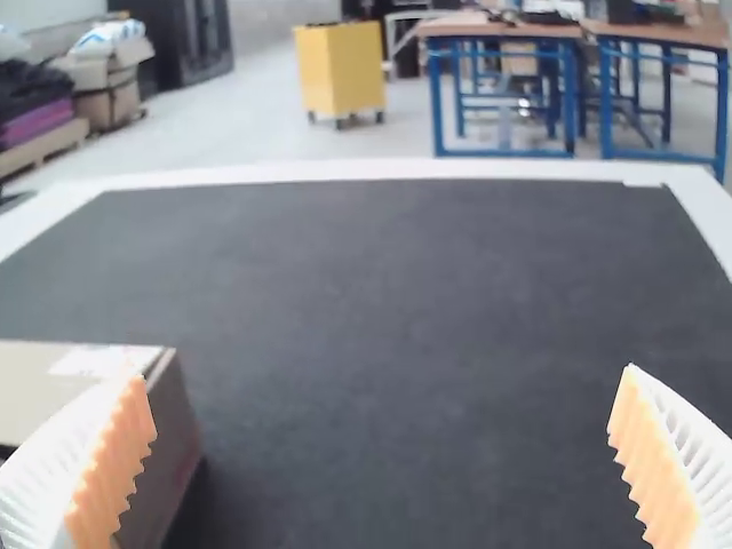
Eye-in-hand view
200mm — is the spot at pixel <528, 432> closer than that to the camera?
no
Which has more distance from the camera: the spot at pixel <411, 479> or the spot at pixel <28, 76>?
the spot at pixel <28, 76>
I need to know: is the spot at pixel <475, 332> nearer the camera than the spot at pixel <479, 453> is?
no
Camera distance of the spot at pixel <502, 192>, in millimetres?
around 883mm
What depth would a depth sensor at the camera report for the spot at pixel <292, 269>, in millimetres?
around 691mm
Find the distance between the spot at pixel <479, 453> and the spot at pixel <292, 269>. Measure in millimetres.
around 358mm
